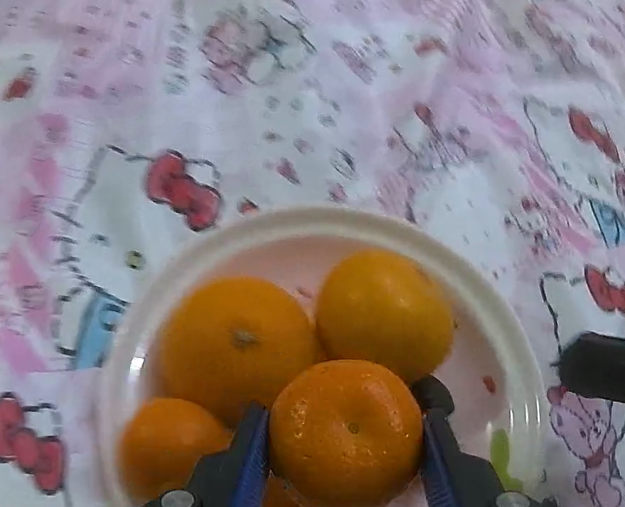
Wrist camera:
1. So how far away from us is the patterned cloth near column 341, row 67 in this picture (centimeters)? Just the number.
30.4
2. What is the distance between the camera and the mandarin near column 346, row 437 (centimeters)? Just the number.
9.6
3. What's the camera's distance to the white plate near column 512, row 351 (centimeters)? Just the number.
19.5
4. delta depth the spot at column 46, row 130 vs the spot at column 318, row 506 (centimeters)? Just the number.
14.2
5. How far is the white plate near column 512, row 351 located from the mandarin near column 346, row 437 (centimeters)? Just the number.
13.4
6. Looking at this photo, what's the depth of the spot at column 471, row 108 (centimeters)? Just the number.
30.1
